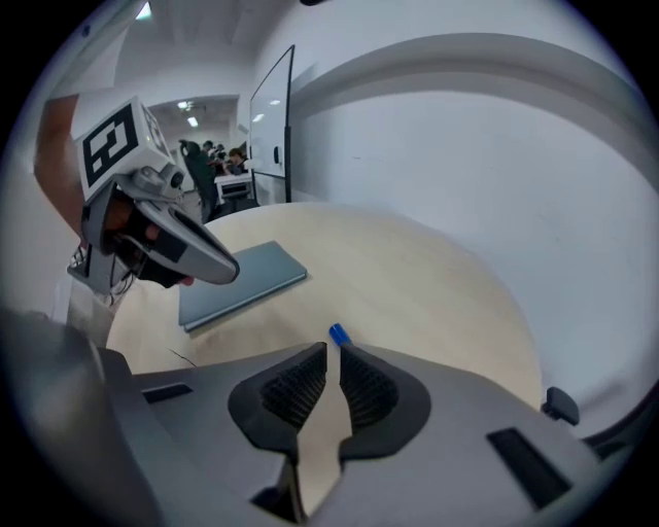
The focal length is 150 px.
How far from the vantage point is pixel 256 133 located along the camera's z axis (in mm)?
1267

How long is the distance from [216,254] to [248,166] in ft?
7.116

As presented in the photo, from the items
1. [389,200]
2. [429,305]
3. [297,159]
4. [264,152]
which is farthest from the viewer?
[297,159]

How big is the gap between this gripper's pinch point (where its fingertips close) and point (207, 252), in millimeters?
116

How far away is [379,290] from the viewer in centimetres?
27.4

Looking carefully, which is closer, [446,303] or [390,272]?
[446,303]

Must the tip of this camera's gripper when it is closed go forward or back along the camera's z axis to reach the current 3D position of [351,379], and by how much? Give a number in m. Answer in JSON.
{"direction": "back", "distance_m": 0.018}

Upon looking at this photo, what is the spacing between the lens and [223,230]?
44.6 centimetres

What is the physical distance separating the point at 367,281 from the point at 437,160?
625 mm

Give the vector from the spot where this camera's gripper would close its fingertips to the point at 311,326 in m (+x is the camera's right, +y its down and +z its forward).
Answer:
(-0.021, 0.034, 0.098)

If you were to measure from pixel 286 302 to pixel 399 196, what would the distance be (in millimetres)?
733

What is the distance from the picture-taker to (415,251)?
41.3cm

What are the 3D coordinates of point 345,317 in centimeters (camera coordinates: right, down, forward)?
(2.0, 8.0, 22.2)

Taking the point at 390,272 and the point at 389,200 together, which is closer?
the point at 390,272

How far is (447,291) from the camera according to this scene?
283mm

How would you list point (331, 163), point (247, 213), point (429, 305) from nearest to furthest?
point (429, 305) → point (247, 213) → point (331, 163)

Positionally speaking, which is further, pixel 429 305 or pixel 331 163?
pixel 331 163

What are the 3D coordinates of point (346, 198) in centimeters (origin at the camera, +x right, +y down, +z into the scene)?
(9.9, -44.3, 100.2)

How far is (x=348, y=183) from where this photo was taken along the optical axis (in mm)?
946

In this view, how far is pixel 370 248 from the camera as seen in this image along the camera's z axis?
40.3 cm

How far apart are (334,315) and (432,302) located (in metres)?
0.190

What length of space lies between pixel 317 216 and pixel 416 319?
490mm

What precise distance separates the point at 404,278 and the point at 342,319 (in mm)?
172

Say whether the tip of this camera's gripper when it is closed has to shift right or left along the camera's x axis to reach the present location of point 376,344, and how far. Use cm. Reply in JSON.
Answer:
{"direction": "right", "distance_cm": 6.6}

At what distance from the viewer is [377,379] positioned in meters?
0.067

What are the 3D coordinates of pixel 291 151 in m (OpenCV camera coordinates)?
(-0.422, -1.186, 1.413)

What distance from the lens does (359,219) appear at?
0.590m
